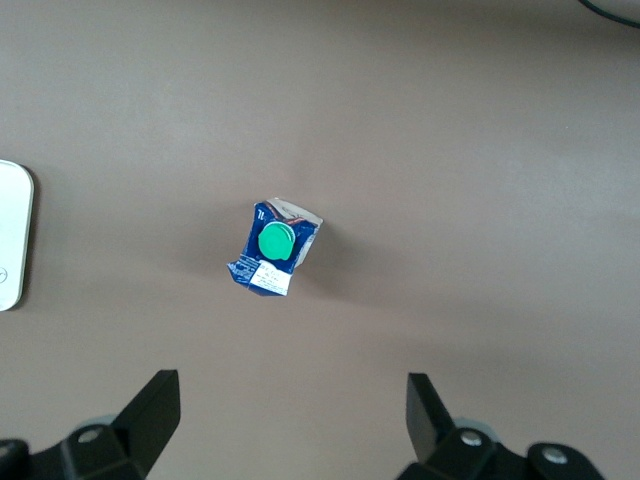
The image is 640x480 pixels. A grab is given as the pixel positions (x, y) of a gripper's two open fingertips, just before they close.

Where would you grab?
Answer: [[238, 237], [307, 269]]

